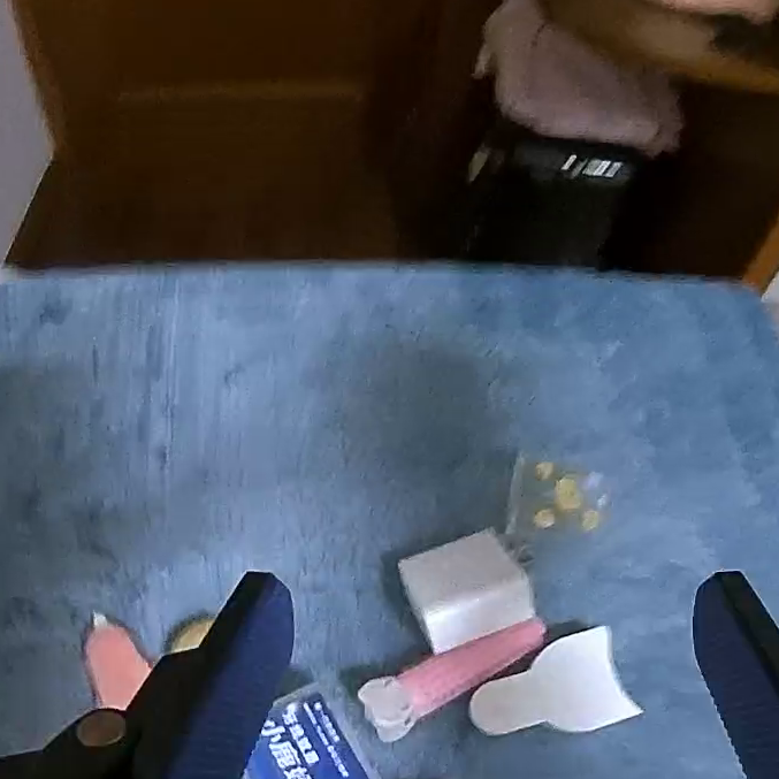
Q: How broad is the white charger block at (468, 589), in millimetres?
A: I'd put it at 55 mm.
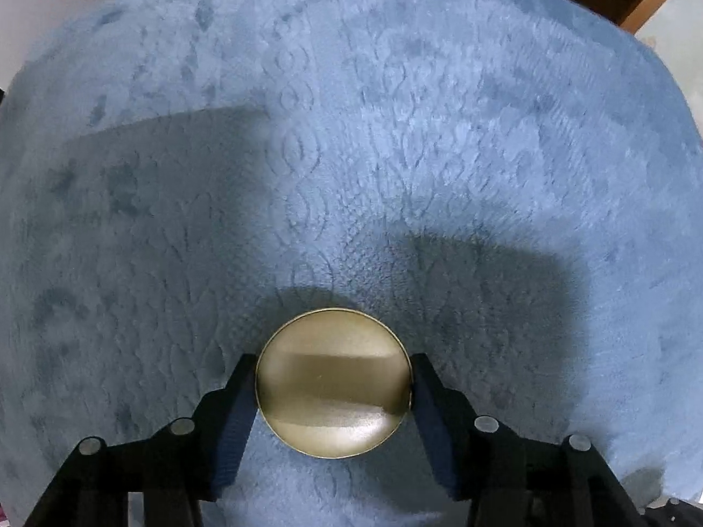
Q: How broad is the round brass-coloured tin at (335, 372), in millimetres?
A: I'd put it at 51 mm.
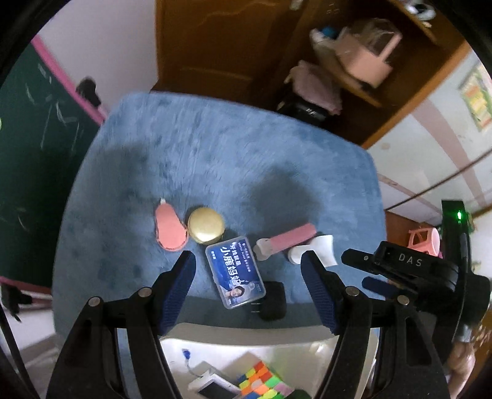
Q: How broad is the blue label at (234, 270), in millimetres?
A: I'd put it at 51 mm.
